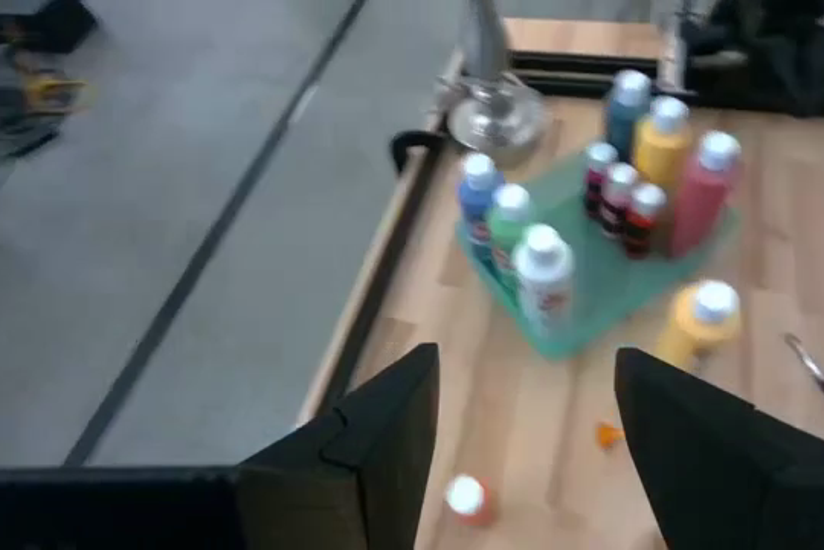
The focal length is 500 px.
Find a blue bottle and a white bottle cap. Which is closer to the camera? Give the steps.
Blue bottle: pixel (626, 109), depth ≈ 50.3 cm
White bottle cap: pixel (464, 491), depth ≈ 37.8 cm
Compare the depths: 37.8 < 50.3
Closer: white bottle cap
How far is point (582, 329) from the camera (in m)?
0.541
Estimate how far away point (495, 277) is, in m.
0.535
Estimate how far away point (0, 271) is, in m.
1.839
